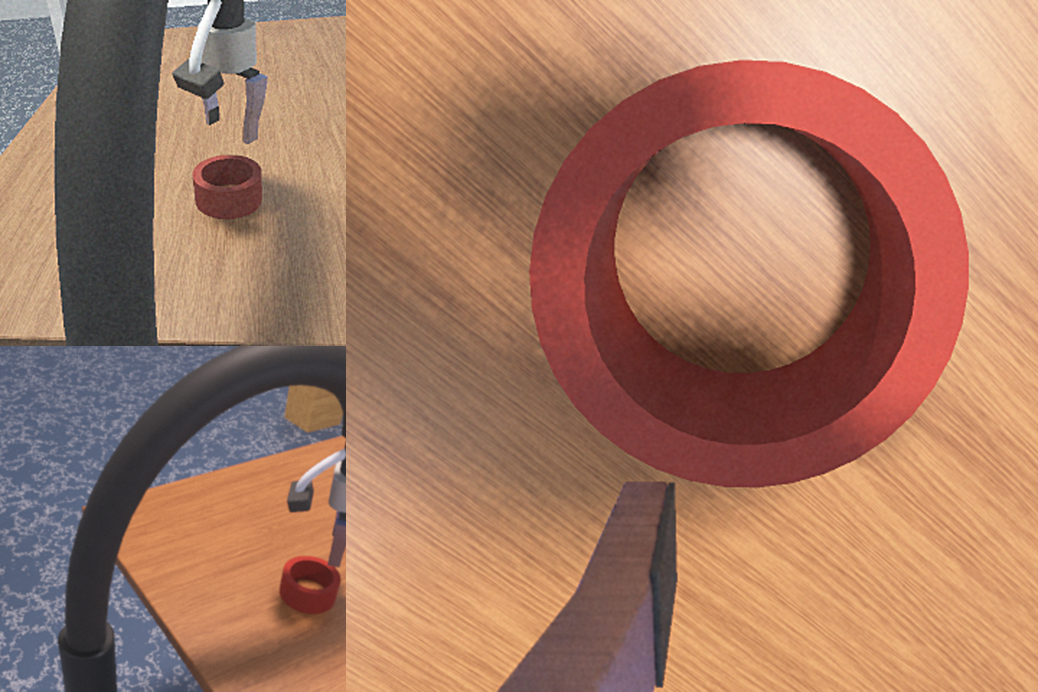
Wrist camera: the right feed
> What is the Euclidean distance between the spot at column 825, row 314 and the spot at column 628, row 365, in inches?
2.6 inches
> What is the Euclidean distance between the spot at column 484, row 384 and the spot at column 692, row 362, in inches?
2.6 inches
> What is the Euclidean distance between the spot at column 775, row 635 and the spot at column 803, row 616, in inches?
0.5 inches
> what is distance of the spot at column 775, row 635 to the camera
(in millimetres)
244 millimetres
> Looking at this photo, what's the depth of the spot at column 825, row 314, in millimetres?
202 millimetres
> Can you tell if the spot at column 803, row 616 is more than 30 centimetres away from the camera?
no
